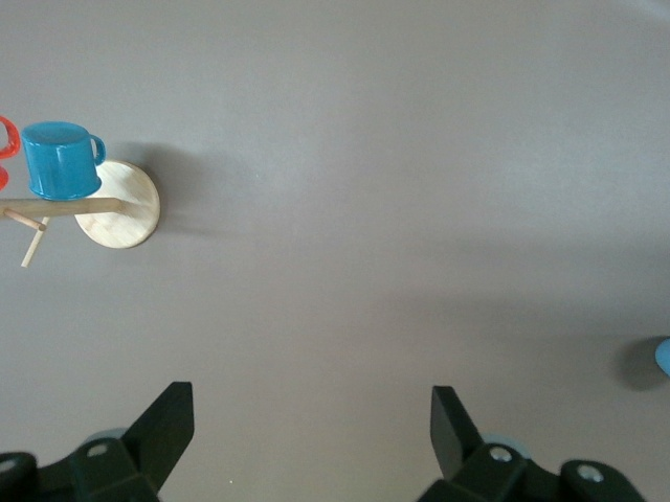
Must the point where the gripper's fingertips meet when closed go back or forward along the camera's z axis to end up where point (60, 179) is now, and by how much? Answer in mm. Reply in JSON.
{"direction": "forward", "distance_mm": 291}

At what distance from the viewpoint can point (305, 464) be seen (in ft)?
2.15

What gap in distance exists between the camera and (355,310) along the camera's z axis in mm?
612

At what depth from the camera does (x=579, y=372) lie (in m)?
0.61

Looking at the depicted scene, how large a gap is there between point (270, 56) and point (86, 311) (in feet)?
1.58

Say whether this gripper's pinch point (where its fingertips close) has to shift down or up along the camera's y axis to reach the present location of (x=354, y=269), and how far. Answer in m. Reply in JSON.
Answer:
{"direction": "up", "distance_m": 0.042}

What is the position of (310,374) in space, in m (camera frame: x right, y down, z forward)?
(-0.043, 0.186, 0.632)

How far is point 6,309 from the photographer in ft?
2.11

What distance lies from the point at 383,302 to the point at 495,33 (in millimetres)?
403

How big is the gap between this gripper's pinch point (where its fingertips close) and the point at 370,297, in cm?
44.8

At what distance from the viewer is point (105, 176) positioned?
0.59m

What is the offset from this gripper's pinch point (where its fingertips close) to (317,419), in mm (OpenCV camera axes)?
(-22, 199, 479)

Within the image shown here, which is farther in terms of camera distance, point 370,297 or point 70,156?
point 370,297

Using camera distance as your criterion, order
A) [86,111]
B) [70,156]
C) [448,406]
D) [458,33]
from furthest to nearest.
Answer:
1. [86,111]
2. [458,33]
3. [70,156]
4. [448,406]

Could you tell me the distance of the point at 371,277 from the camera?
0.60m

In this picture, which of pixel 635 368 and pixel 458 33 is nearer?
pixel 458 33

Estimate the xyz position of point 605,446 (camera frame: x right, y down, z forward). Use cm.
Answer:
(41.5, 29.6, 62.4)

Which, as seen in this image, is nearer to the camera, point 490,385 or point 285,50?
point 285,50

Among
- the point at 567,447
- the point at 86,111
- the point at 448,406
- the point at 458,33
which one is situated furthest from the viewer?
the point at 567,447

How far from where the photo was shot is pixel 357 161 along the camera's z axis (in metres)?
0.58

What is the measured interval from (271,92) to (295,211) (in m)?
0.17

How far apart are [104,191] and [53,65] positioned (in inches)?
7.63

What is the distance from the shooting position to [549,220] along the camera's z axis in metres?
0.58

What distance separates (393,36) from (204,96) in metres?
0.28

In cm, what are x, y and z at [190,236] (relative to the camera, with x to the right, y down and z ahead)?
(-22.3, -2.8, 61.0)

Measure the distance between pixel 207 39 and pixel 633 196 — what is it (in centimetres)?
63.7

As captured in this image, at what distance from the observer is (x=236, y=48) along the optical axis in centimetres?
56.5
